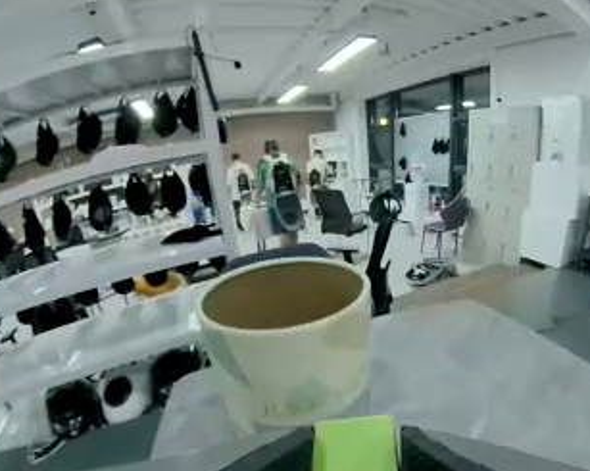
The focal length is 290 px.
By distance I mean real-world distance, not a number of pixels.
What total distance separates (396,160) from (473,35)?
105.35 inches

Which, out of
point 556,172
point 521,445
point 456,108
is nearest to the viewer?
point 521,445

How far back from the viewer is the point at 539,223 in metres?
2.281

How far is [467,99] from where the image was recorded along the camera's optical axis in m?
3.879

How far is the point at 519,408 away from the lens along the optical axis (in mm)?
261

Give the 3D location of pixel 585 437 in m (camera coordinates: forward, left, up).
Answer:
(0.183, -0.340, -0.232)

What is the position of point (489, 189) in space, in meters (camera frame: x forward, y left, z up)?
(2.927, -2.201, 0.617)

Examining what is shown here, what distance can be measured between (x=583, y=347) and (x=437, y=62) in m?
4.324

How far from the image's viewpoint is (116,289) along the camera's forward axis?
1.708 m

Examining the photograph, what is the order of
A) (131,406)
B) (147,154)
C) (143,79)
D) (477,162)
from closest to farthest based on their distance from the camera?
(147,154), (131,406), (143,79), (477,162)

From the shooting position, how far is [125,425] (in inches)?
47.69

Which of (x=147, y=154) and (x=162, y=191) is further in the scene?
(x=162, y=191)

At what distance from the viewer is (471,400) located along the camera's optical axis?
0.300 metres

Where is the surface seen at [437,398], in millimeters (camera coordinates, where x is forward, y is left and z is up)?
(319, -187, -219)

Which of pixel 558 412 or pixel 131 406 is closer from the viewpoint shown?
pixel 558 412

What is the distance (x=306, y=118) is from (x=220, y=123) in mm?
4986

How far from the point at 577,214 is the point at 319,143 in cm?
446.0

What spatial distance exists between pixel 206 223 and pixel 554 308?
241.0 cm

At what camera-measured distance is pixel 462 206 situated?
3.200 m

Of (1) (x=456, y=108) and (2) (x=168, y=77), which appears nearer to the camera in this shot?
(2) (x=168, y=77)

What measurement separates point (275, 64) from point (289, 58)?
1.632 ft

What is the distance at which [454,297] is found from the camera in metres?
2.163

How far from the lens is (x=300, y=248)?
2.744 feet
